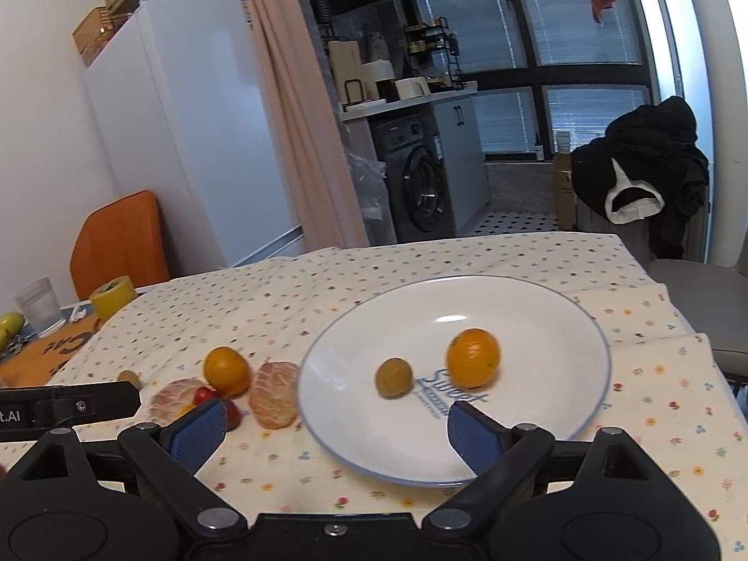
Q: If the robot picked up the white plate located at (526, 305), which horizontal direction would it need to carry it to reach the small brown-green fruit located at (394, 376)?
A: Left.
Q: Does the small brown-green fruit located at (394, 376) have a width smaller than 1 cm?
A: No.
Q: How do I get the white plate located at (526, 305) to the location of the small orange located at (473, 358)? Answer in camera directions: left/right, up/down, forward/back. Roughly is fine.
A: Left by 6 cm / down by 3 cm / back by 4 cm.
